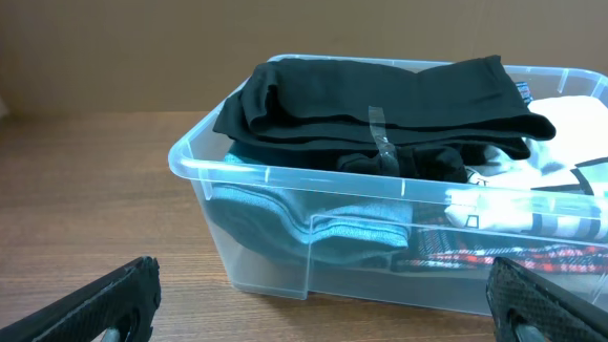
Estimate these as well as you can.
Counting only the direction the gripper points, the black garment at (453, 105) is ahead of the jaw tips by 20.5 centimetres.
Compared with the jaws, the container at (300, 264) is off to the left.
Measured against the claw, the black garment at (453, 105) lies right.
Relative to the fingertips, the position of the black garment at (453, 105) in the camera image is higher.
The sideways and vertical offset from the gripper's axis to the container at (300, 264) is 1.9 centimetres to the left and 11.6 centimetres down.
